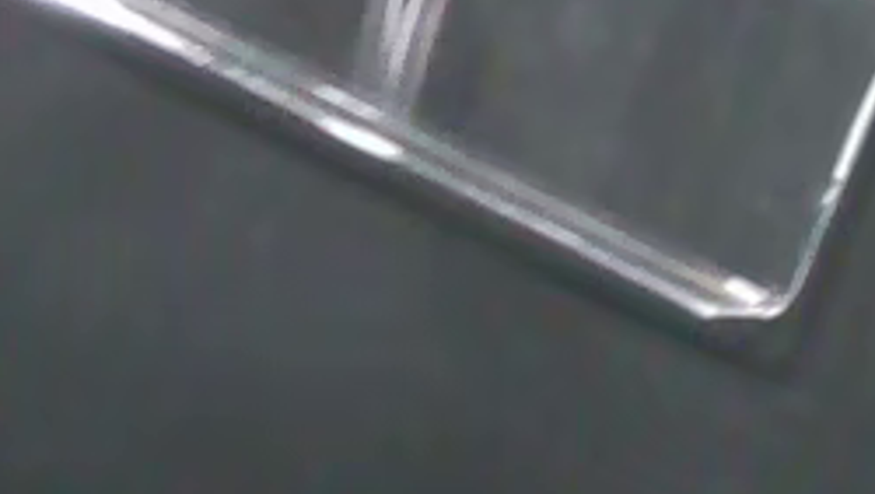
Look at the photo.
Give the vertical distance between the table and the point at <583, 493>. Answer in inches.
0.0

